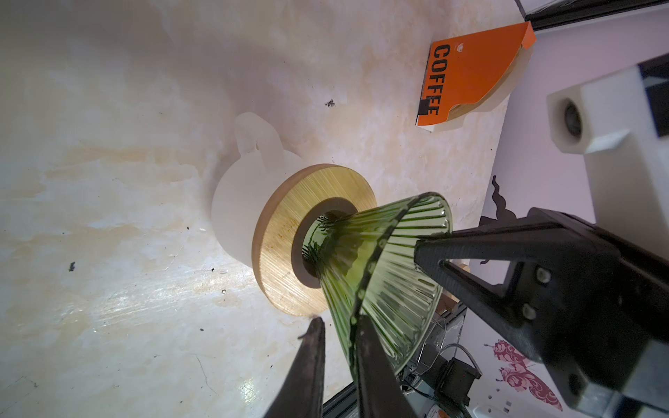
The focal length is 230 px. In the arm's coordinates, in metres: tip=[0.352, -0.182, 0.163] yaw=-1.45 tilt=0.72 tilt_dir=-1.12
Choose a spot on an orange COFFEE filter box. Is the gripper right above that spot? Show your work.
Orange COFFEE filter box: at (477, 64)
Where the gripper would land: (335, 332)
Error right in the image ≈ 0.298 m
Error up in the image ≈ 0.153 m
Image right, in the arm's axes = (cos(yaw), sin(yaw)) = (cos(-1.45), sin(-1.45)) = (0.121, -0.993)
Image up, in the arm's axes = (-sin(yaw), cos(yaw)) = (0.993, 0.121)
Move = error right · image right + error up · image up = 0.298 · (0.121, -0.993) + 0.153 · (0.993, 0.121) = (0.188, -0.277) m
Goal = tip + move = (0.352, -0.182) + (0.188, -0.277) = (0.540, -0.459) m
Length of the move = √(0.188² + (-0.277)²) = 0.335 m
Lined up (within 0.02 m)? 0.335 ≥ 0.02, so no
